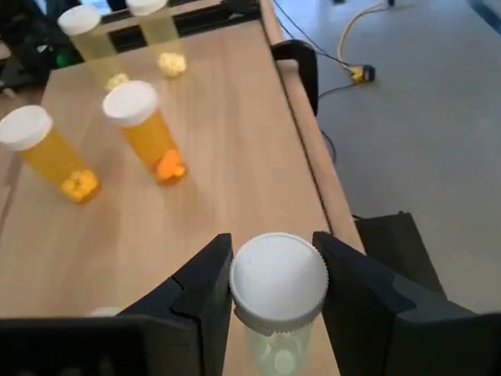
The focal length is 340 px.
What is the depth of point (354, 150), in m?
1.432
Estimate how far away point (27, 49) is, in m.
0.528
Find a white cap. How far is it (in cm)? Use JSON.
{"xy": [23, 128], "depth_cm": 16.9}
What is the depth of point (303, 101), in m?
0.435
